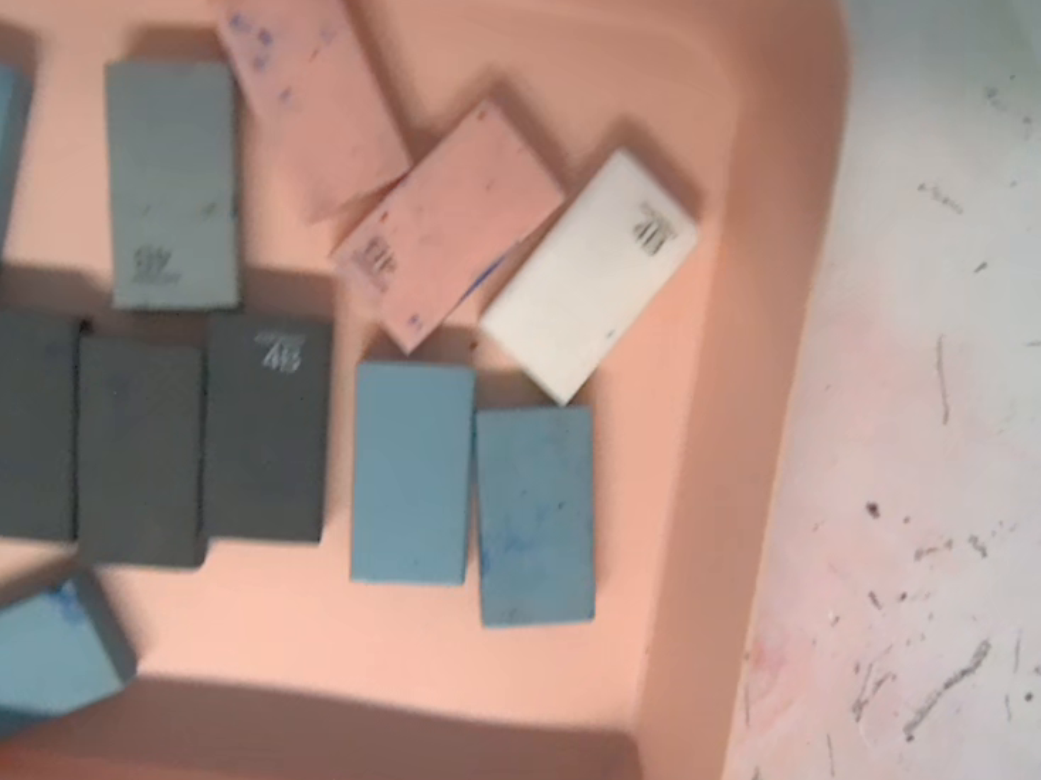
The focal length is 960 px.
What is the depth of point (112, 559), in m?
0.203
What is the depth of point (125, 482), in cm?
20.1
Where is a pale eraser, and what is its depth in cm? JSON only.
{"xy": [611, 251], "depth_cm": 20.0}
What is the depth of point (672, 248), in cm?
20.1
